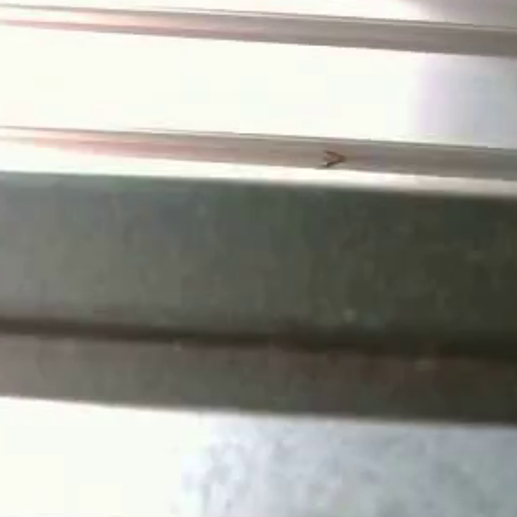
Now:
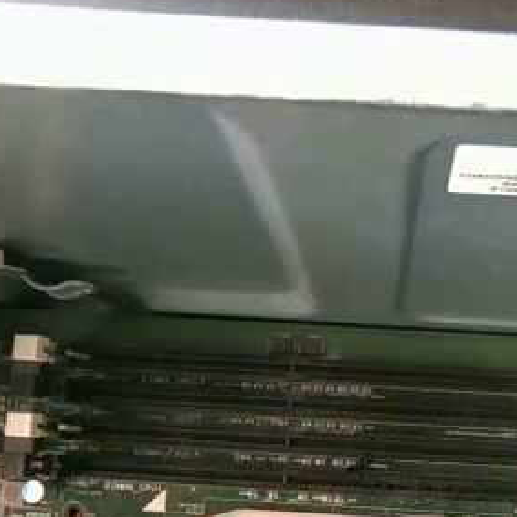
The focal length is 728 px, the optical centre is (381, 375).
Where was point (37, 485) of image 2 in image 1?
out of view
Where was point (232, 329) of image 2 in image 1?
hidden
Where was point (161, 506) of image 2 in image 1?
out of view
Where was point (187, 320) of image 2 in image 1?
hidden
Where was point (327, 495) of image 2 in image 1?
out of view
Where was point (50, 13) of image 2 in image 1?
out of view
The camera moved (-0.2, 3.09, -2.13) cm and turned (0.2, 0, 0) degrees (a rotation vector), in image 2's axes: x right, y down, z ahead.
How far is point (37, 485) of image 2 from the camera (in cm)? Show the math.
Match in image 1: out of view, so can't triangulate
Estimated depth ≈ 19.3 cm
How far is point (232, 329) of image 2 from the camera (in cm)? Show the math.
Match in image 1: hidden, so can't triangulate
Estimated depth ≈ 20.6 cm
